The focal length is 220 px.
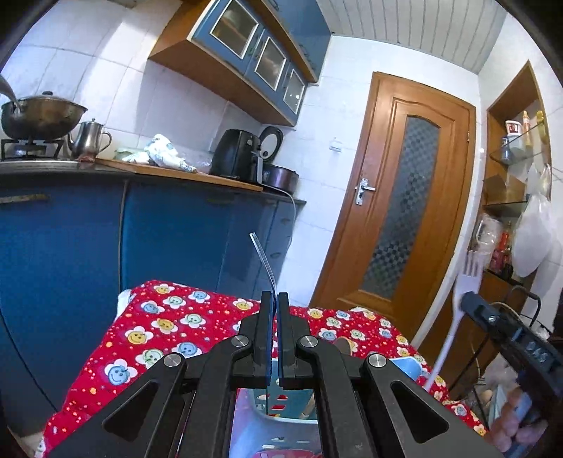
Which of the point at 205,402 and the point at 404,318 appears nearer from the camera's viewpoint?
the point at 205,402

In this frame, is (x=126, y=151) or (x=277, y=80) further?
(x=277, y=80)

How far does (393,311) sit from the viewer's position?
1333 mm

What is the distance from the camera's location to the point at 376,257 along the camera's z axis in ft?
4.427

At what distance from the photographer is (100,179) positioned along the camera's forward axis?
0.338m

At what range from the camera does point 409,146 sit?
1.166 meters

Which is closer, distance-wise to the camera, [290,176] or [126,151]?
[126,151]

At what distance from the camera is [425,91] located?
1023mm

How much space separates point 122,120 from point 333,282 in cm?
157.3

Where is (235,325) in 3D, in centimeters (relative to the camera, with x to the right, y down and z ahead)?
(-7.0, 14.3, 34.5)

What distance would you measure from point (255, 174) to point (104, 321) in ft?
3.134

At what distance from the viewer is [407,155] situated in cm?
118.3

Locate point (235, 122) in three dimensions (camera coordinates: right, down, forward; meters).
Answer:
(-0.283, -0.815, 1.317)

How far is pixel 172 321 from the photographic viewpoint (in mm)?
301

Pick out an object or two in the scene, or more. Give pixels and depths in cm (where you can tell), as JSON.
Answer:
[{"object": "wooden door", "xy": [404, 211], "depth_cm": 124.3}, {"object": "light-blue slotted utensil basket", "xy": [281, 404]}, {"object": "red smiley-flower cloth", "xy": [158, 331], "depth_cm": 26.2}, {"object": "metal fork", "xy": [262, 260]}]

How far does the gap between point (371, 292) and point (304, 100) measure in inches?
59.90

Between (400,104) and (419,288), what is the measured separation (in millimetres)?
1298

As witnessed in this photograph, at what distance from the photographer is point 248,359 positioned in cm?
7.3
